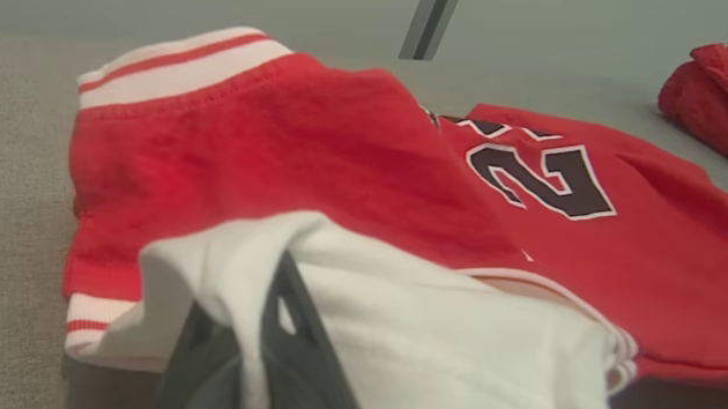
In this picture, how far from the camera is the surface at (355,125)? 18.3cm.
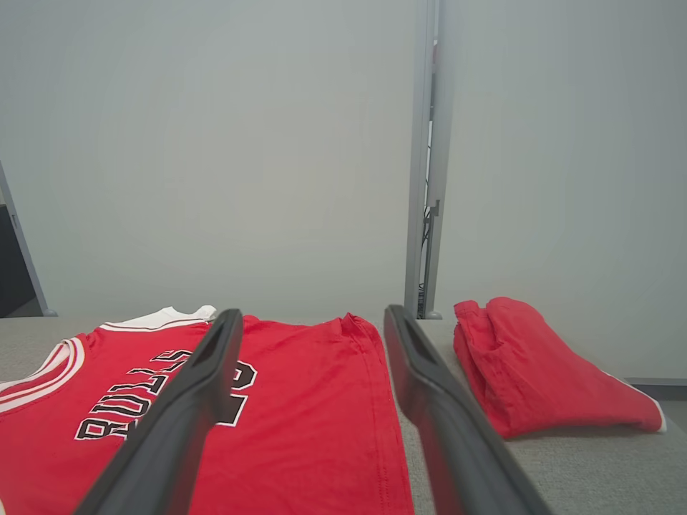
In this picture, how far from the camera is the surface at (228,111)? 71.7cm.
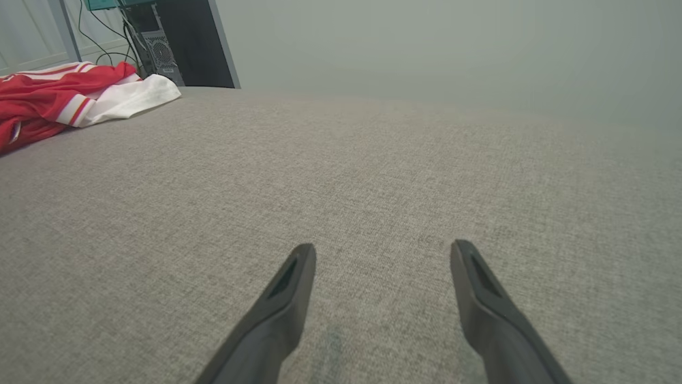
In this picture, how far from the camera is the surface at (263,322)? 7.5cm.
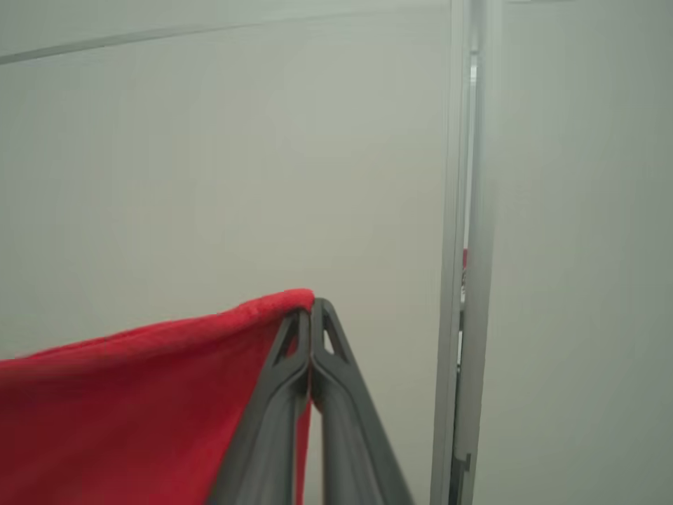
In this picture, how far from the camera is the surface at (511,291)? 53.8cm.
